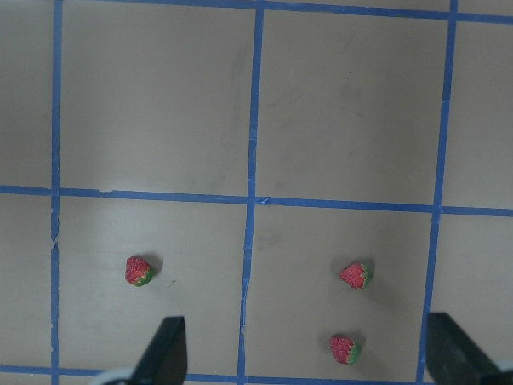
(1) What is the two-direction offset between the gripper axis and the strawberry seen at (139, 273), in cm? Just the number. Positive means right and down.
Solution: -17.7, 8.5
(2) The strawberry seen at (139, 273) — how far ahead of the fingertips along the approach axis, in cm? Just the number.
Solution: 30.6
